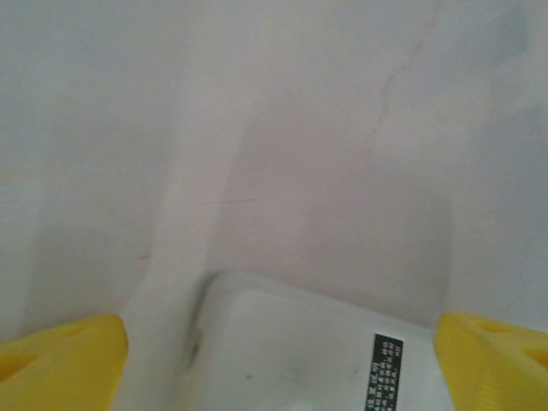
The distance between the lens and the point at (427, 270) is 18.0 cm.
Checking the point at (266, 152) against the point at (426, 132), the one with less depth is the point at (266, 152).
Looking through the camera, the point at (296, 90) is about 15.0 cm away.
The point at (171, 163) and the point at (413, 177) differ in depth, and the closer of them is the point at (171, 163).
